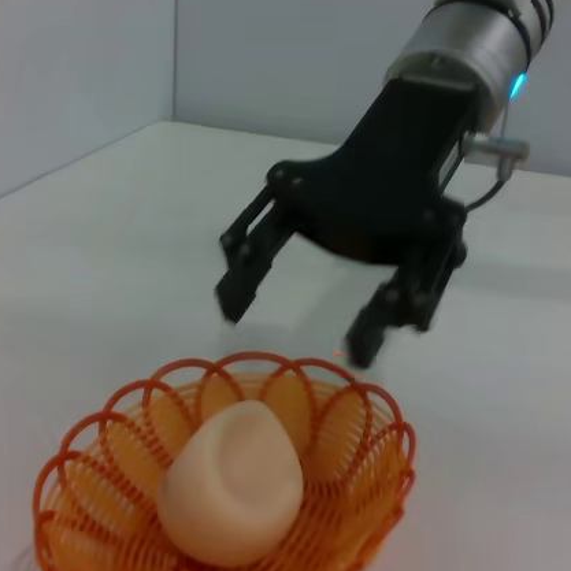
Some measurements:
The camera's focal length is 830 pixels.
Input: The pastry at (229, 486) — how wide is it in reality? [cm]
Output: Close to 6.3cm.
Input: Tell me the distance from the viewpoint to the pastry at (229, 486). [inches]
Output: It's 12.6in away.
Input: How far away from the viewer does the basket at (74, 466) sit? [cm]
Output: Somewhere near 33.6cm.
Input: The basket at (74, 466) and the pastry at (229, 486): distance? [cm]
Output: About 6.4cm apart.
